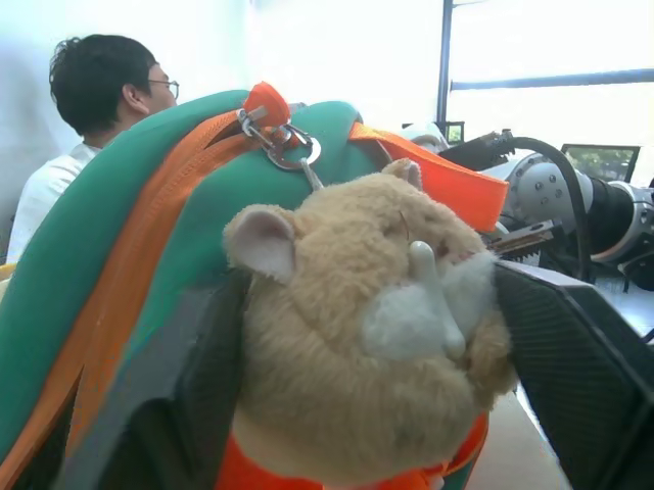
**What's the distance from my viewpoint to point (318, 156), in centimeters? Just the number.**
13.1

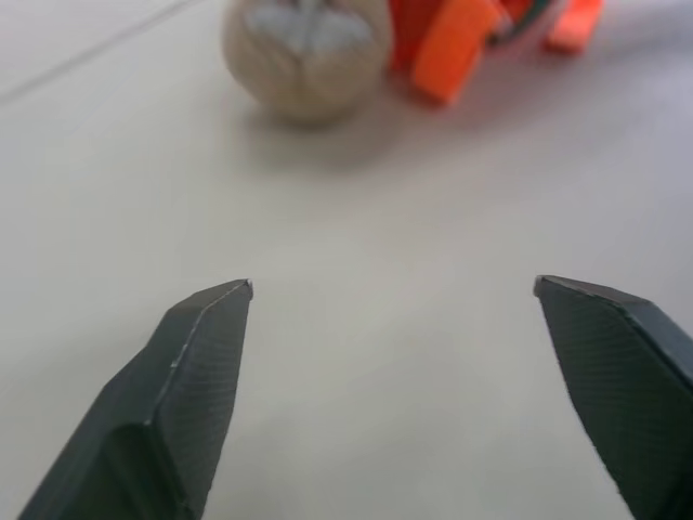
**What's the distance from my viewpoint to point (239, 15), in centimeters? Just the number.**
16.6

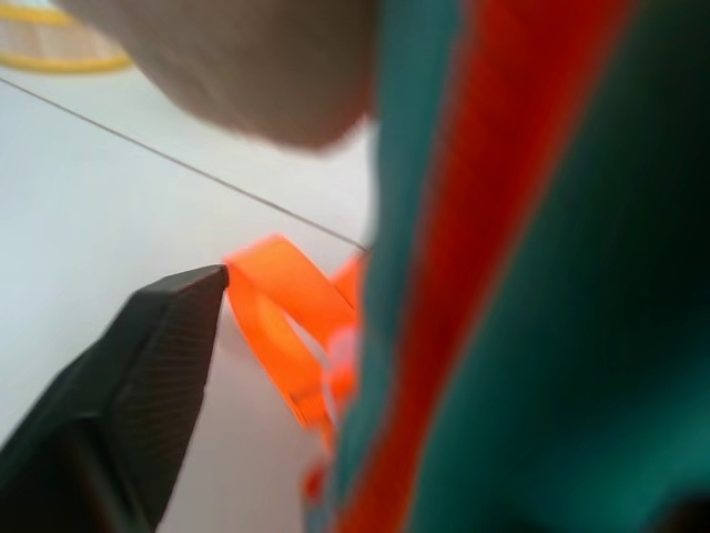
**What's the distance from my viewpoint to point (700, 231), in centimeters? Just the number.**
3.1

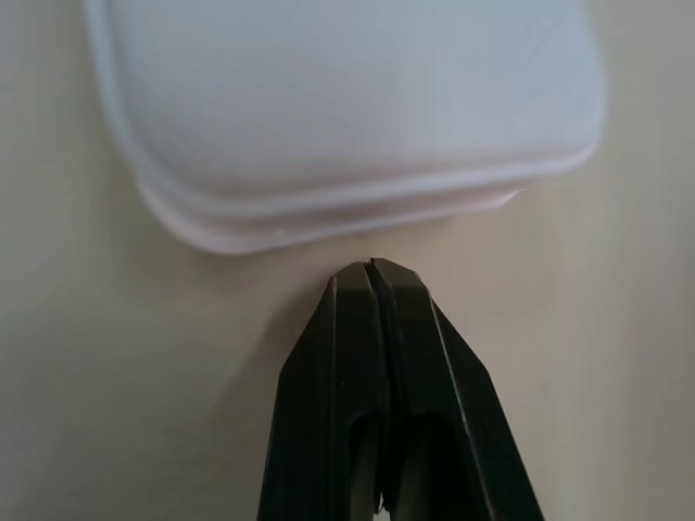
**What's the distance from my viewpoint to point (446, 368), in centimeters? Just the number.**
6.1

